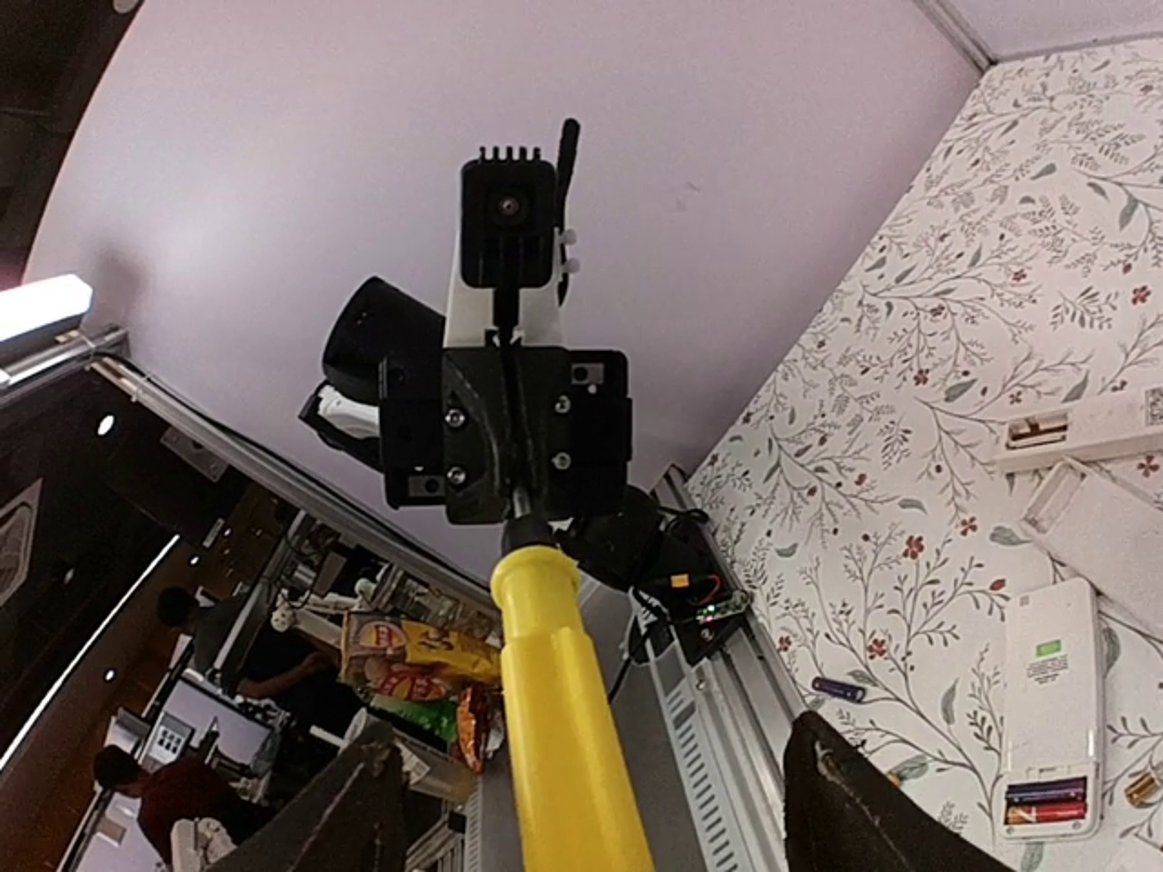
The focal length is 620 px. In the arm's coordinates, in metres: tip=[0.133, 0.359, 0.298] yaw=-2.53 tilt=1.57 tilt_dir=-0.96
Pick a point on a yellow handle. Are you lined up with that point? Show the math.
Yellow handle: at (578, 818)
Where the gripper would land, going straight down: (593, 750)
Offset right in the picture: about 0.000 m
Offset up in the picture: about -0.014 m
Picture right, in the arm's axes = (cos(yaw), sin(yaw)) = (cos(-2.53), sin(-2.53)) = (-0.819, -0.574)
Picture up, in the arm's axes = (-sin(yaw), cos(yaw)) = (0.574, -0.819)
Move = offset right * picture right + offset up * picture up = 0.000 * (-0.819, -0.574) + (-0.014) * (0.574, -0.819) = (-0.008, 0.011) m
New position = tip + move = (0.133, 0.359) + (-0.008, 0.011) = (0.125, 0.370) m
Length of the move = sqrt((-0.008)^2 + 0.011^2) = 0.014 m
Lined up (within 0.02 m)? 0.014 < 0.02, so yes
